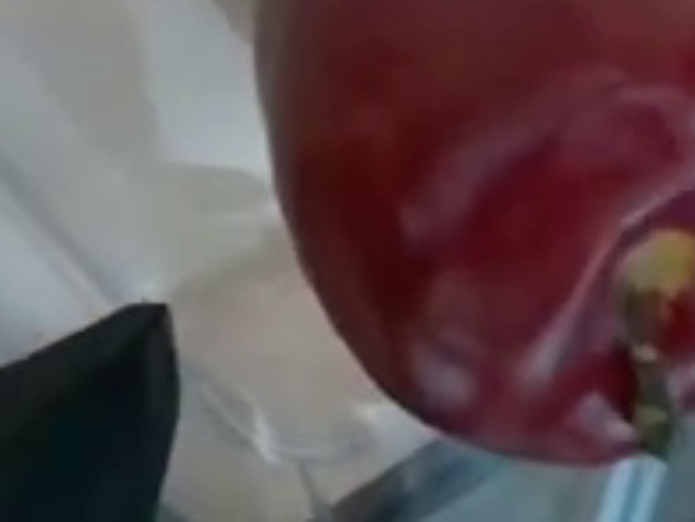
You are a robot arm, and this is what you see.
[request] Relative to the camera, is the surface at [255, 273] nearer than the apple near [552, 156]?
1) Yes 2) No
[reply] 2) No
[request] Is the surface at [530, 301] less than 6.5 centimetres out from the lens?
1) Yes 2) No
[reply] 2) No
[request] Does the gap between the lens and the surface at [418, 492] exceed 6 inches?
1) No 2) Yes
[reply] 2) Yes
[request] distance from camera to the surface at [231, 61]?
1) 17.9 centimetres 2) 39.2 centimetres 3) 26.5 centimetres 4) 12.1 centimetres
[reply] 1) 17.9 centimetres
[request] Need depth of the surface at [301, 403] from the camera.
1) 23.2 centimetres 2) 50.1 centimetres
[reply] 1) 23.2 centimetres
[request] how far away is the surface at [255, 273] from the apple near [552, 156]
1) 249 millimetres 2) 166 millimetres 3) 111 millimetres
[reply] 3) 111 millimetres
